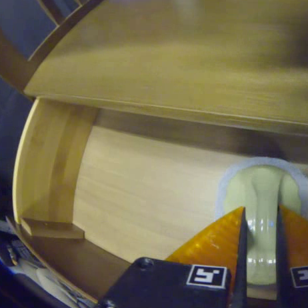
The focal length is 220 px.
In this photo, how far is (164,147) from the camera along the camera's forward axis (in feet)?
0.774

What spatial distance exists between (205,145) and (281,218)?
12.0 centimetres

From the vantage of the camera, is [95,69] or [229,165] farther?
[229,165]

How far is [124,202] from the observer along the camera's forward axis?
24.4 cm

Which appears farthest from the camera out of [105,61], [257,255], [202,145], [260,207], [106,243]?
[106,243]

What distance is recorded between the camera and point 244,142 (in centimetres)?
19.0

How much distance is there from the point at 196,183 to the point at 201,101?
0.418 feet

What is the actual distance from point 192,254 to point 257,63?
0.362 feet

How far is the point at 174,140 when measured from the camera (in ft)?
0.762

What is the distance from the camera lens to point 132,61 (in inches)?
5.23

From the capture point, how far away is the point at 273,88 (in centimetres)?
7.8

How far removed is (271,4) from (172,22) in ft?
0.243

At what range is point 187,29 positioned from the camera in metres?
0.121

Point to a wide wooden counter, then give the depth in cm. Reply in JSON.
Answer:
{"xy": [258, 47], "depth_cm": 8.8}

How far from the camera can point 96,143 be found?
29.5cm

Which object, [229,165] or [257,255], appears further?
[229,165]

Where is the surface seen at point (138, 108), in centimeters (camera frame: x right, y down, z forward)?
(-0.9, -2.7, 11.7)

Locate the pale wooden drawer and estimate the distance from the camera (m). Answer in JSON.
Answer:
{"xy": [145, 194], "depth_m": 0.232}

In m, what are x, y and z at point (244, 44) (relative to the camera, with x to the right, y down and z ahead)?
(0.043, -0.068, 0.093)
